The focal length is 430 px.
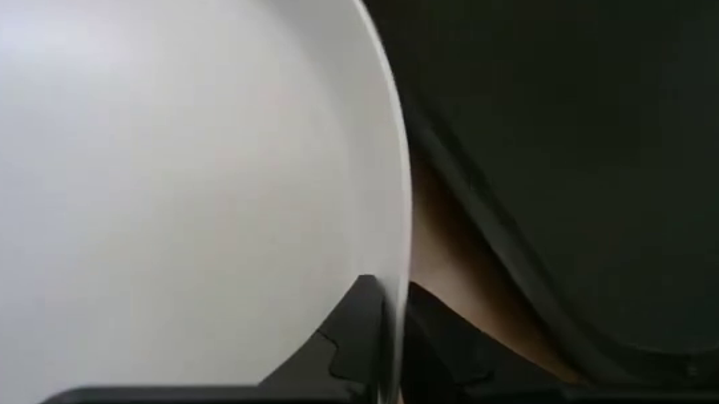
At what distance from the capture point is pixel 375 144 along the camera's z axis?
0.116 meters

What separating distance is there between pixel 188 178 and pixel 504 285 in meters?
0.113

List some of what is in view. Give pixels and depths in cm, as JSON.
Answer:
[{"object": "white plate", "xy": [118, 177], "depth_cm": 13.5}]

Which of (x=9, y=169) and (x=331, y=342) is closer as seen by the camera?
(x=331, y=342)

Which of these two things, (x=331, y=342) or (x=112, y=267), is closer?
(x=331, y=342)

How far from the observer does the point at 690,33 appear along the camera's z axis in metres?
0.175

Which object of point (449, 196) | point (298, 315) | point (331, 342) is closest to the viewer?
point (331, 342)

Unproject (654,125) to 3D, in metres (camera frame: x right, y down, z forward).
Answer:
(0.112, -0.029, 0.167)

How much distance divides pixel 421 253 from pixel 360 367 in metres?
0.096

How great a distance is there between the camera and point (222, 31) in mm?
136

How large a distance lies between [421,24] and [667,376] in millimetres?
153

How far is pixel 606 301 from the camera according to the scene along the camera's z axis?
0.154 m

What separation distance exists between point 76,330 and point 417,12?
164 millimetres

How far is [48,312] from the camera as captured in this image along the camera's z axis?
128 mm

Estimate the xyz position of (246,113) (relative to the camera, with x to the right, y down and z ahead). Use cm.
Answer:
(-3.5, -2.8, 13.5)

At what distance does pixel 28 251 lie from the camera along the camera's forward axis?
130mm

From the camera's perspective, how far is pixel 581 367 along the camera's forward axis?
0.134 m

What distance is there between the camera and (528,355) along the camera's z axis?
0.148m
